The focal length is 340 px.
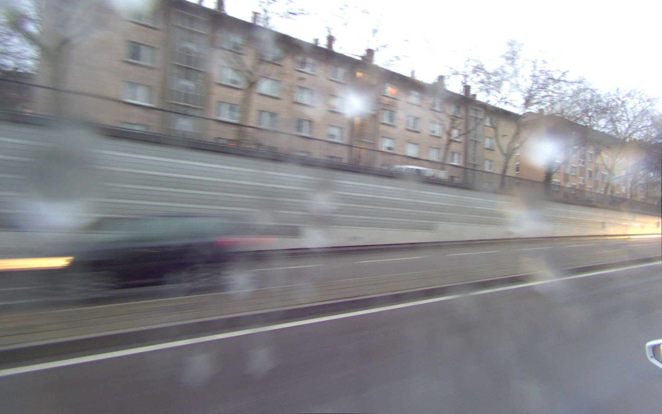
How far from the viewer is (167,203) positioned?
12.1 metres

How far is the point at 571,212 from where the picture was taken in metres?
26.6

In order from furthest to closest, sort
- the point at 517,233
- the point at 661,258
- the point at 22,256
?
the point at 517,233, the point at 661,258, the point at 22,256

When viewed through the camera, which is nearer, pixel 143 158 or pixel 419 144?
pixel 143 158

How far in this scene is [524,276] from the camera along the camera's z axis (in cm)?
730

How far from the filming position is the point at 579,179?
55.4m

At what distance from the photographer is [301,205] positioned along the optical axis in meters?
14.7

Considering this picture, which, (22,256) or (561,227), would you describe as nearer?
(22,256)

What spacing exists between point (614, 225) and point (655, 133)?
23824 millimetres

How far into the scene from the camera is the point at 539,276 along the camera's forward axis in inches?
296

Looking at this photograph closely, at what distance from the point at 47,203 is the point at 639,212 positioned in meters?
44.9

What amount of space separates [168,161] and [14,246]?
488cm

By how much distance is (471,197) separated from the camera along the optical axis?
67.1 feet

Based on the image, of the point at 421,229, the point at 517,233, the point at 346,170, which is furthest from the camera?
the point at 517,233

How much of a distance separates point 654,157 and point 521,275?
171ft

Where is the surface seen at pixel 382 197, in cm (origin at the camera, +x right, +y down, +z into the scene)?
(242, -58, 1697)

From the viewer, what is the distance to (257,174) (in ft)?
45.1

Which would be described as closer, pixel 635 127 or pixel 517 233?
pixel 517 233

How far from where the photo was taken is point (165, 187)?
12.0 metres

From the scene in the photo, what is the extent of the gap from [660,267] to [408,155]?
2842cm

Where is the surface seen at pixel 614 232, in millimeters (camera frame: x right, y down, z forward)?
(25080, 1944, 30249)

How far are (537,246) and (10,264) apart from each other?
91.2 ft

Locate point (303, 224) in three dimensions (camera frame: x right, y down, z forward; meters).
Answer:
(-1.31, 0.61, 14.85)
